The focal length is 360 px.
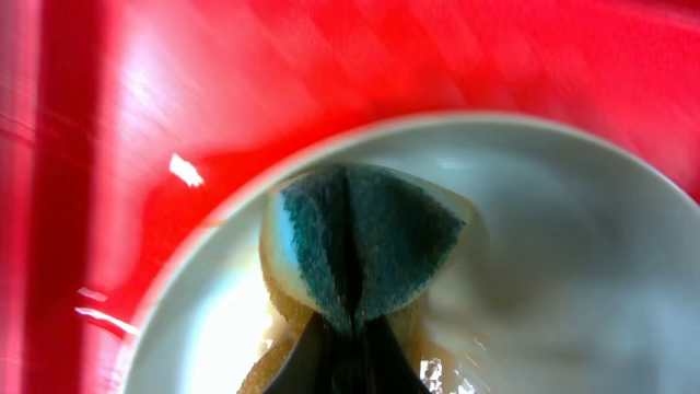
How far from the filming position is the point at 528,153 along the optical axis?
102 mm

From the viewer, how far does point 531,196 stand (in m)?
0.106

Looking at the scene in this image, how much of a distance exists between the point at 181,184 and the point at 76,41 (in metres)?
0.046

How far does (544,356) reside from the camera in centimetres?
11.7

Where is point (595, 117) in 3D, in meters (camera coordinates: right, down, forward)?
(0.076, -0.025, 0.110)

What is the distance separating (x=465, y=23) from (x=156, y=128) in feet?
0.305

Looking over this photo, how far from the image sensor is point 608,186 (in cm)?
10.6

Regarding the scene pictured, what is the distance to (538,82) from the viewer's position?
10.6 cm

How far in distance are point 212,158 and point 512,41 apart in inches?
3.70

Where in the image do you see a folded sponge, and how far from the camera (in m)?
[361,246], 0.080 m

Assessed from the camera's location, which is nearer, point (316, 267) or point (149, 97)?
point (316, 267)

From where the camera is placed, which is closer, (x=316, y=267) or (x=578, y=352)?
(x=316, y=267)

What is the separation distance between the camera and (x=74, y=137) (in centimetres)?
9.7

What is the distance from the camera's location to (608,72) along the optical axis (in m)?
0.108

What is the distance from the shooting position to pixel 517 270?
11.2 centimetres

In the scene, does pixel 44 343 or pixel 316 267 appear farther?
pixel 44 343

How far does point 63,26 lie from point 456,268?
5.08 inches

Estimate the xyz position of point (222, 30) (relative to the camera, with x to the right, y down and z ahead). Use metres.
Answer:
(-0.035, -0.046, 0.097)
